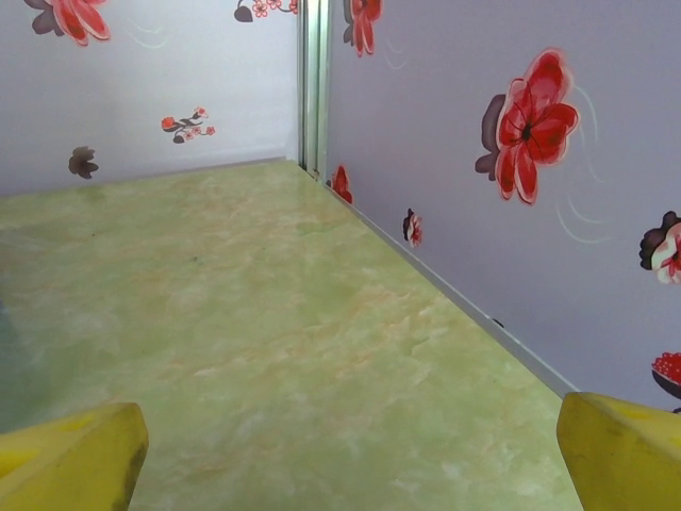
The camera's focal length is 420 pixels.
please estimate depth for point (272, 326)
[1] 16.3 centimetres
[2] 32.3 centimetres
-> 2
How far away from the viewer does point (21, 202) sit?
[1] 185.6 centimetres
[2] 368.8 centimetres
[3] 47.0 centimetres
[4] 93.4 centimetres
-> 3
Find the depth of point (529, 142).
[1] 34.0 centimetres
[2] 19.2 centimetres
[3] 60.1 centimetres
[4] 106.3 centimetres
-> 1
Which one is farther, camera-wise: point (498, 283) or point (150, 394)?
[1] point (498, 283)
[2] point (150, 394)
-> 1
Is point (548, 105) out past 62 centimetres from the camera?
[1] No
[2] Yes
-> 1
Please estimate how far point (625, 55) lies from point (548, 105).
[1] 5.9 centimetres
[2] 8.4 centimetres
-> 1
